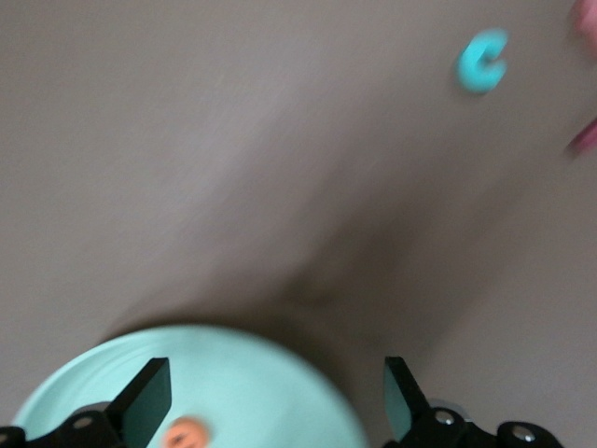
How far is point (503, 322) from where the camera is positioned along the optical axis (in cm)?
21.5

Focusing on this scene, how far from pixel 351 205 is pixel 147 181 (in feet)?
0.364

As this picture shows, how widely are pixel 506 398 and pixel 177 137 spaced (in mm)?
248

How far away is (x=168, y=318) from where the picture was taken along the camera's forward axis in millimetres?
205

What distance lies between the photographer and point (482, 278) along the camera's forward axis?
0.210 metres

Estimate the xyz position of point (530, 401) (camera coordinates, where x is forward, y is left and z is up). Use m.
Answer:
(0.223, -0.143, -0.108)

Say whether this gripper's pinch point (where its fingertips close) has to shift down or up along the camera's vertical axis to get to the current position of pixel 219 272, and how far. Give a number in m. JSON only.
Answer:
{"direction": "up", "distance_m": 0.038}

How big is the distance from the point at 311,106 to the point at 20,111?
0.151 metres

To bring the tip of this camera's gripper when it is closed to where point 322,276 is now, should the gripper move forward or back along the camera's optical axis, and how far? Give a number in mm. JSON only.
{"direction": "forward", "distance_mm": 41}

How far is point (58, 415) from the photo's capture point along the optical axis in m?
0.197

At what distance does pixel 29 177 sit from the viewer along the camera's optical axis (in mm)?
191

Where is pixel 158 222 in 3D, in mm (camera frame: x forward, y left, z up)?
(197, 78, 3)

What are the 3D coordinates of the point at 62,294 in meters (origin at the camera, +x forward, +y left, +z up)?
(0.201, 0.134, -0.037)

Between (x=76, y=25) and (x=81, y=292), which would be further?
(x=81, y=292)

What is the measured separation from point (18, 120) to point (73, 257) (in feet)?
0.249

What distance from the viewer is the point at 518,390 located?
0.728 feet

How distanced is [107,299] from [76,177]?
6.9 centimetres

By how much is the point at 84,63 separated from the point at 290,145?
0.113 meters

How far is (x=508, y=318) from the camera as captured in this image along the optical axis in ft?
0.703

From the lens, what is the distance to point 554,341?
218 mm

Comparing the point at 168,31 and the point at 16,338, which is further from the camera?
the point at 16,338

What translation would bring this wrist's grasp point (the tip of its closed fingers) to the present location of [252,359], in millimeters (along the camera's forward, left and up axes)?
(31, 16, -9)

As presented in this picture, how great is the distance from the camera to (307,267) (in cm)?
20.4

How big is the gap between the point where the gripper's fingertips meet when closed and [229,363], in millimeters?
48

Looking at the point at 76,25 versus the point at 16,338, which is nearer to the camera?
the point at 76,25
